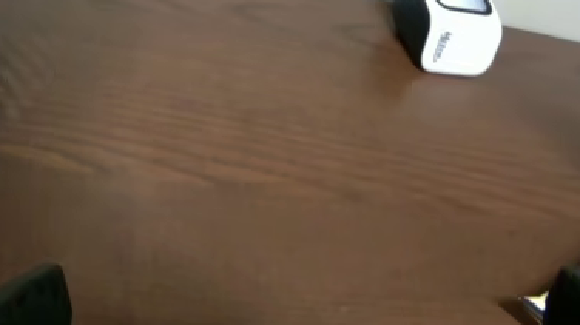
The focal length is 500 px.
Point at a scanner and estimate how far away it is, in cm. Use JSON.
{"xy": [448, 13], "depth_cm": 48.5}
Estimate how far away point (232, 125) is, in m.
0.37
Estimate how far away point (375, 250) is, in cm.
31.5
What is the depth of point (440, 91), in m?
0.49
